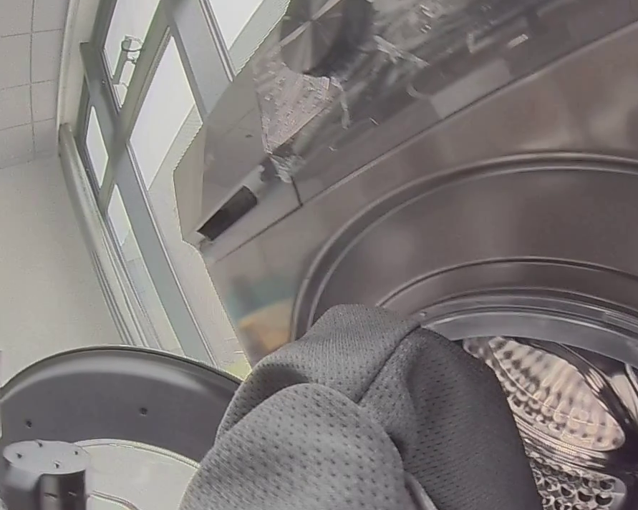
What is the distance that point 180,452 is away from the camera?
312mm

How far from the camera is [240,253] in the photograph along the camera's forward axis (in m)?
0.341

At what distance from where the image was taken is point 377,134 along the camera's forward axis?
18.9 centimetres

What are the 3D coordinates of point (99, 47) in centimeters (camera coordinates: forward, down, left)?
(245.5, -157.6, 169.9)

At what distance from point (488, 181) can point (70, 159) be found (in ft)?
13.970

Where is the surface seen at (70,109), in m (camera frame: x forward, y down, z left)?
(3.184, -1.416, 2.433)

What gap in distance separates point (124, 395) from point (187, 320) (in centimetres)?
241.2

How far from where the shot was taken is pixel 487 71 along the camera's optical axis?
5.39 inches

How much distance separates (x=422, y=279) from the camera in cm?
21.4

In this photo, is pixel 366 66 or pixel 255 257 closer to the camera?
pixel 366 66

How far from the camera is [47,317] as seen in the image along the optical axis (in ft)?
10.697

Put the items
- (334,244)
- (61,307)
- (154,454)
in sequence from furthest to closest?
(61,307) > (154,454) > (334,244)

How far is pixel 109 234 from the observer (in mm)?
3530

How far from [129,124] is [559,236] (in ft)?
9.090

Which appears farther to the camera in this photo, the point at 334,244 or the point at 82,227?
the point at 82,227

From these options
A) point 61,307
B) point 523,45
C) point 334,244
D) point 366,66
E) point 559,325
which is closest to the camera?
point 523,45

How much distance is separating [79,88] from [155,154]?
1661mm

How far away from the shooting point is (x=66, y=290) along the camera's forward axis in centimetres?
343.1

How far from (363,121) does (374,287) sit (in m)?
0.107

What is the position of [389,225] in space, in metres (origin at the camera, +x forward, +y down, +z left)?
(0.212, -0.017, -0.040)

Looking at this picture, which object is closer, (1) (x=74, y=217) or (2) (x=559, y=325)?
(2) (x=559, y=325)

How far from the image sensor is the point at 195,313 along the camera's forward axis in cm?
254.8

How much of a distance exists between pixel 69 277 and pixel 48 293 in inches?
10.51
